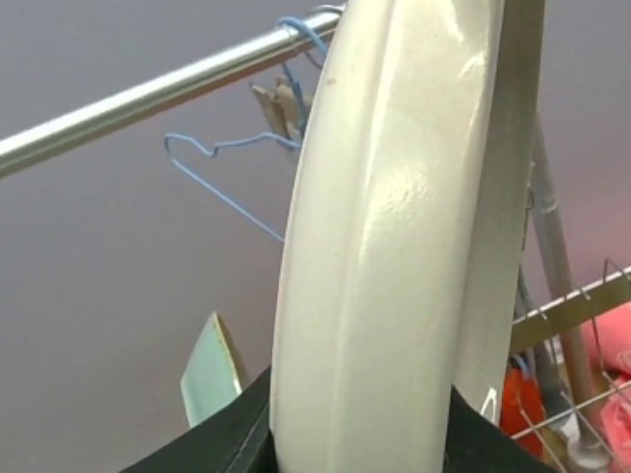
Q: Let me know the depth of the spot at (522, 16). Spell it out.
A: Seventeen centimetres.
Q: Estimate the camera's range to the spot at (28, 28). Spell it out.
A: Sixty-one centimetres.
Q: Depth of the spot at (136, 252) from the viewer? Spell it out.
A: Seventy-four centimetres.
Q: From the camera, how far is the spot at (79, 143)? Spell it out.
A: Forty centimetres.
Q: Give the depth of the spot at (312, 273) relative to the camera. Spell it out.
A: Eight centimetres.
